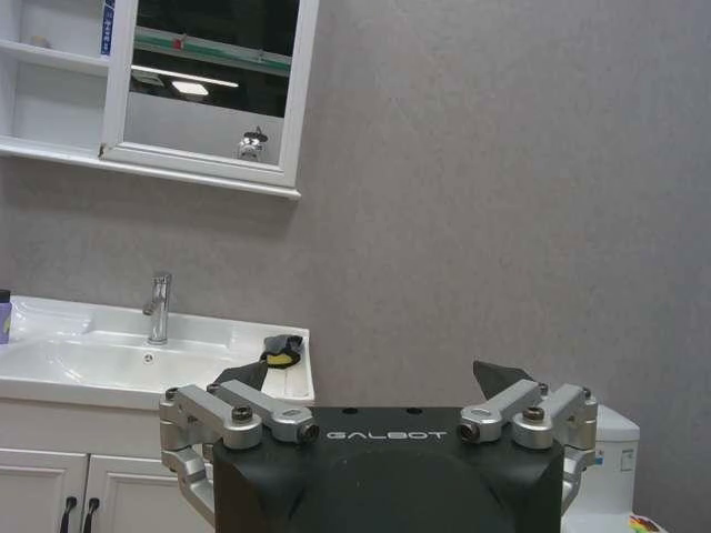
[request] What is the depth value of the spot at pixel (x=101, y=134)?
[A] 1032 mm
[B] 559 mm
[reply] A
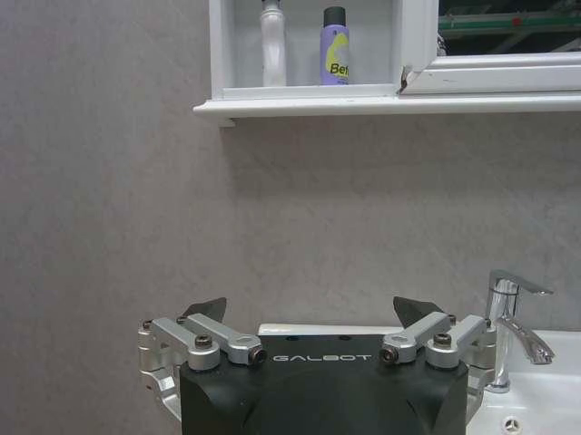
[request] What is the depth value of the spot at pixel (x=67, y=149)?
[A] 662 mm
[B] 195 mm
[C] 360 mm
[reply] A
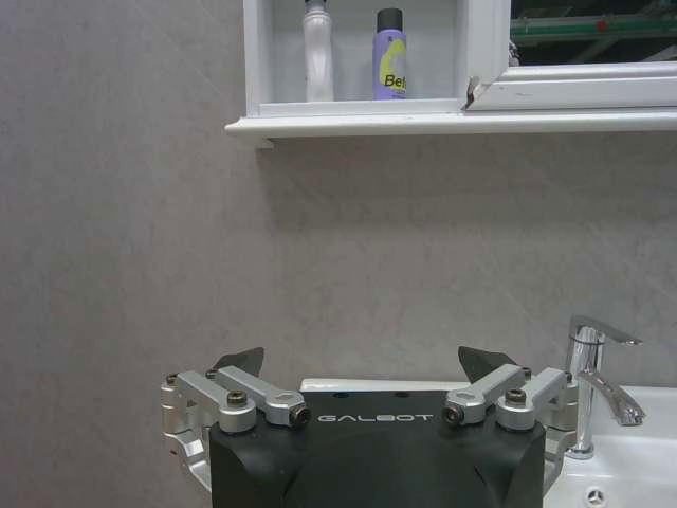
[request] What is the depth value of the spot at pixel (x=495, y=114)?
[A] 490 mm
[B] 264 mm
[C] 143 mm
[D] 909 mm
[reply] A
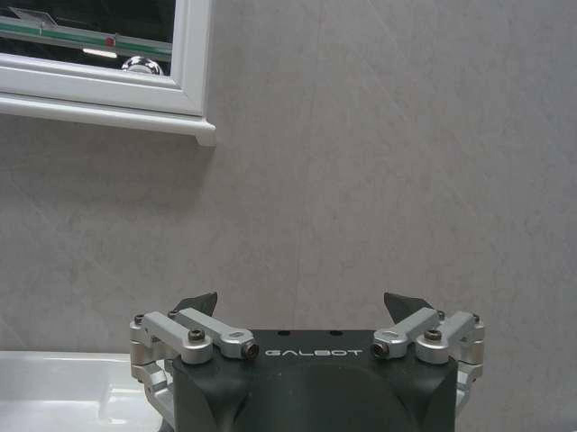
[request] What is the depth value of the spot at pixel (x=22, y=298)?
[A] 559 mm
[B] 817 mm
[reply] A
